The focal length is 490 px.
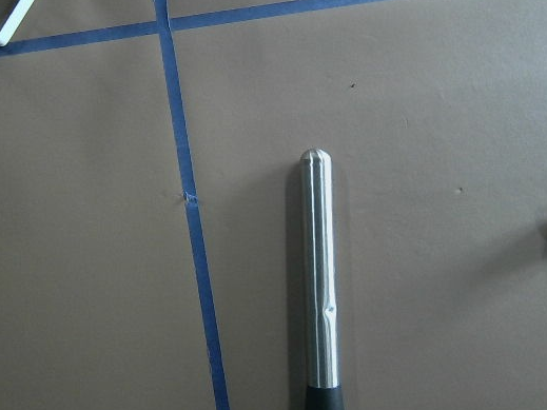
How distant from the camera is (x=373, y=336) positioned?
38.4 cm

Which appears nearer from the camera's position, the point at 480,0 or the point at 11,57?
the point at 11,57

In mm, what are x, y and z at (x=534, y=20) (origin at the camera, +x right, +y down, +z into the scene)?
(205, -145, 389)

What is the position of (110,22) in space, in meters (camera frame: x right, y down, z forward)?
(-0.125, -0.140, 0.366)

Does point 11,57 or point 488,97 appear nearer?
point 11,57

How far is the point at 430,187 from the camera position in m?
0.385

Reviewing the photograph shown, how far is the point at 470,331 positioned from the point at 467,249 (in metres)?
0.063

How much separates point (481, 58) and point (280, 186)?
18.5cm

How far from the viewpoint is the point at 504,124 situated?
0.388m

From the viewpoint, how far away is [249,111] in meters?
0.375

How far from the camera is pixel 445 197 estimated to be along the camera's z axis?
0.386 metres

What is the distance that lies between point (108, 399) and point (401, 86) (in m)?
0.328

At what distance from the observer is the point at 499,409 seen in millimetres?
391

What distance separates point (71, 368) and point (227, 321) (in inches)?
4.83

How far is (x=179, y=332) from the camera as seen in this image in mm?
373

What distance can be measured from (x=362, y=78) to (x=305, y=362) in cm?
22.2

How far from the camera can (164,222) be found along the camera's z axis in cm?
37.1

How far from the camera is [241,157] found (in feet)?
1.230

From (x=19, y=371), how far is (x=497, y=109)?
0.418 metres

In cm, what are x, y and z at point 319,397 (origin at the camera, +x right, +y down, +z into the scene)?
(3.3, 14.0, 36.2)
